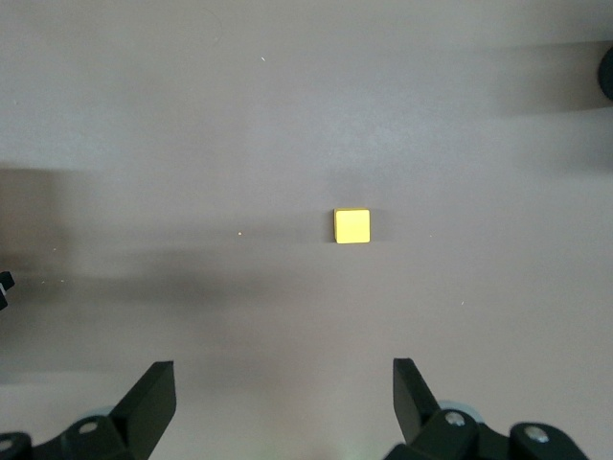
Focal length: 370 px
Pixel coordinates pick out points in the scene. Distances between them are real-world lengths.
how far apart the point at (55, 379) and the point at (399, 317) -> 61.6 cm
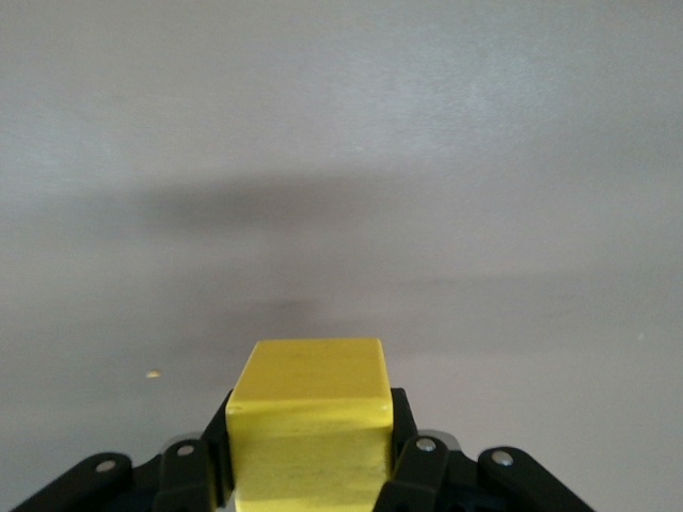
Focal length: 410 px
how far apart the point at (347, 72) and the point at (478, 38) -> 7.2 cm
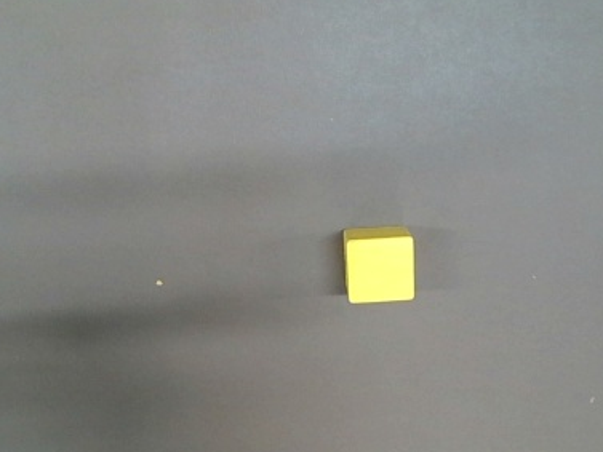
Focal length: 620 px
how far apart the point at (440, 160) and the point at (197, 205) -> 19.6 cm
